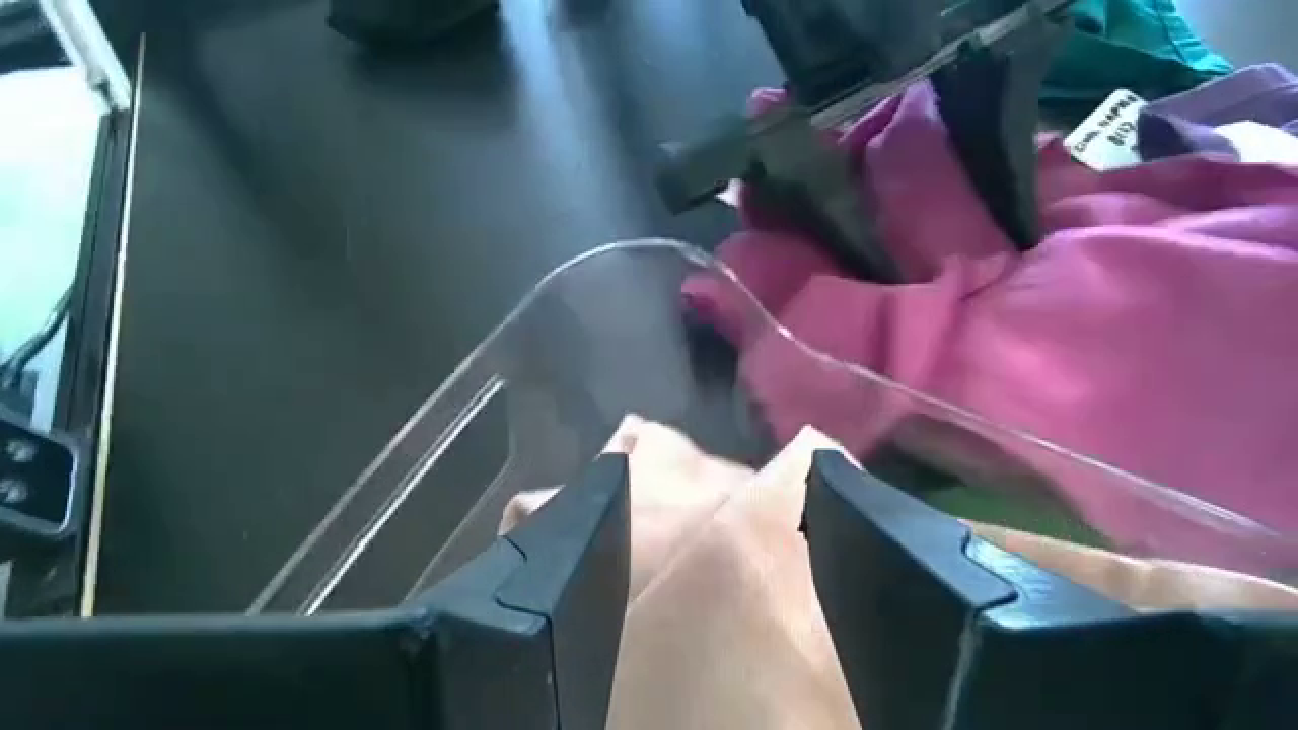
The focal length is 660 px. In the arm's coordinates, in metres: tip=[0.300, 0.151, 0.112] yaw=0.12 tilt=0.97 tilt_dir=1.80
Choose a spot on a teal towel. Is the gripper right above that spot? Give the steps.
Teal towel: pixel (1132, 49)
Spot straight below the gripper: (750, 637)
Offset right in the picture ≈ 0.198 m
Offset up in the picture ≈ 0.251 m
Picture right, in the arm's axes = (cos(yaw), sin(yaw)) = (cos(0.12), sin(0.12)) = (0.993, 0.120)
Picture up, in the arm's axes = (-sin(yaw), cos(yaw)) = (-0.120, 0.993)
Move = offset right × picture right + offset up × picture up = 0.198 × (0.993, 0.120) + 0.251 × (-0.120, 0.993) = (0.166, 0.273) m
Goal = tip + move = (0.300, 0.151) + (0.166, 0.273) = (0.466, 0.424) m
Distance to move = √(0.166² + 0.273²) = 0.320 m
Lined up (within 0.02 m)? 0.320 ≥ 0.02, so no
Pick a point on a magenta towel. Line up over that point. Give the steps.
Magenta towel: pixel (1110, 337)
Spot straight below the gripper: (750, 637)
Offset right in the picture ≈ 0.128 m
Offset up in the picture ≈ 0.086 m
Picture right, in the arm's axes = (cos(yaw), sin(yaw)) = (cos(0.12), sin(0.12)) = (0.993, 0.120)
Picture up, in the arm's axes = (-sin(yaw), cos(yaw)) = (-0.120, 0.993)
Move = offset right × picture right + offset up × picture up = 0.128 × (0.993, 0.120) + 0.086 × (-0.120, 0.993) = (0.117, 0.101) m
Goal = tip + move = (0.300, 0.151) + (0.117, 0.101) = (0.417, 0.252) m
Distance to move = √(0.117² + 0.101²) = 0.155 m
Lined up before moving (within 0.02 m)? 0.155 ≥ 0.02, so no
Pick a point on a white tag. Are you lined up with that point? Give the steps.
White tag: pixel (1102, 140)
Spot straight below the gripper: (750, 637)
Offset right in the picture ≈ 0.179 m
Offset up in the picture ≈ 0.212 m
Picture right, in the arm's axes = (cos(yaw), sin(yaw)) = (cos(0.12), sin(0.12)) = (0.993, 0.120)
Picture up, in the arm's axes = (-sin(yaw), cos(yaw)) = (-0.120, 0.993)
Move = offset right × picture right + offset up × picture up = 0.179 × (0.993, 0.120) + 0.212 × (-0.120, 0.993) = (0.152, 0.232) m
Goal = tip + move = (0.300, 0.151) + (0.152, 0.232) = (0.452, 0.383) m
Distance to move = √(0.152² + 0.232²) = 0.277 m
Lined up (within 0.02 m)? 0.277 ≥ 0.02, so no
